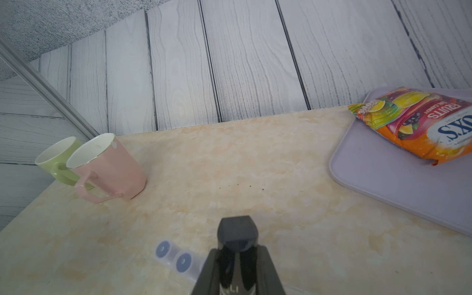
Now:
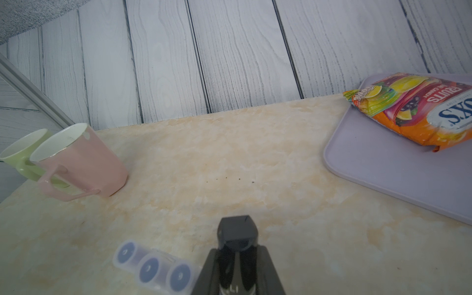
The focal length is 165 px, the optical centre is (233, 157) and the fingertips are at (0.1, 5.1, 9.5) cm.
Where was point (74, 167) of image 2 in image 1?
[103, 173]
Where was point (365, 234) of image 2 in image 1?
[367, 240]
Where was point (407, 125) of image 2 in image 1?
[408, 139]
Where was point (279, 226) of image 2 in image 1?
[287, 231]
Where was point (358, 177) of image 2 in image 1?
[361, 187]
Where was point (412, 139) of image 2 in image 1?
[413, 152]
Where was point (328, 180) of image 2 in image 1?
[333, 189]
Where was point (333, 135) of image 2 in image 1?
[338, 146]
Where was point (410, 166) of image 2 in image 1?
[411, 177]
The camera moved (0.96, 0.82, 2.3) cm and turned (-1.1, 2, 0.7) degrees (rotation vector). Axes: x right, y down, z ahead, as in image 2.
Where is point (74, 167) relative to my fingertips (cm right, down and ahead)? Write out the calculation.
Match in image 1: (103, 173)
Lens distortion: small
With the camera's turn undone = (103, 173) rotated by (1.1, -2, -0.7) degrees = (94, 172)
Parallax in x = 94 - 74 = 20 px
Pixels from centre = 94 - 233 = -139 px
Depth = (focal length · move right - pixels from centre · move ahead) / parallax = (165 · 0.96 - (-139) · 2.3) / 20 = (158.4 - (-319.7)) / 20 = 478.1 / 20 = 23.9 cm
Right of the camera = (x - centre x) · depth / focal length = (74 - 233) · 23.9 / 165 = -23.0 cm
Down from the camera = (y - centre y) · depth / focal length = (167 - 157) · 23.9 / 165 = 1.4 cm
Offset = (right, down, depth) - fingertips = (-23.0, 1.4, 23.9) - (0.1, 5.1, 9.5) = (-23.1, -3.7, 14.4) cm
Would the fingertips close on that exact spot? no
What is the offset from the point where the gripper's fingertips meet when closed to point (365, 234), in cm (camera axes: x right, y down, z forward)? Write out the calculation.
Match in image 1: (367, 240)
Lens distortion: small
With the camera's turn undone = (367, 240) rotated by (1.1, -2, -0.7) degrees = (357, 232)
Parallax in x = 357 - 365 = -8 px, too small to triangulate
Estimated depth ≈ 16.7 cm
Right of the camera ≈ 13.4 cm
Down from the camera ≈ 7.3 cm
Offset = (right, down, depth) - fingertips = (13.4, 7.3, 16.7) - (0.1, 5.1, 9.5) = (13.3, 2.2, 7.2) cm
Would the fingertips close on that exact spot? no
